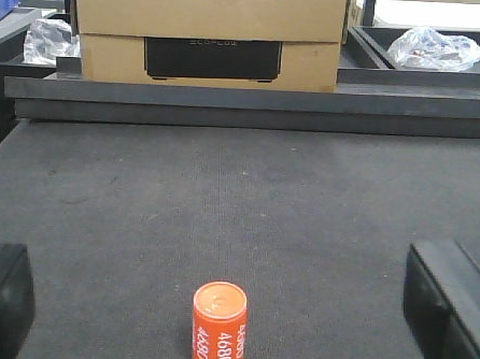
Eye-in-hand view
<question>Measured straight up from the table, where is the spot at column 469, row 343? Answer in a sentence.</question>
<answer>It's 336 millimetres up.</answer>
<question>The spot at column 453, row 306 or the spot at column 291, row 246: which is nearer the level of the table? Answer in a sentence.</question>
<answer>It's the spot at column 291, row 246.</answer>
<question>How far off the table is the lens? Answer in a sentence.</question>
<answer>The camera is at 395 millimetres.</answer>
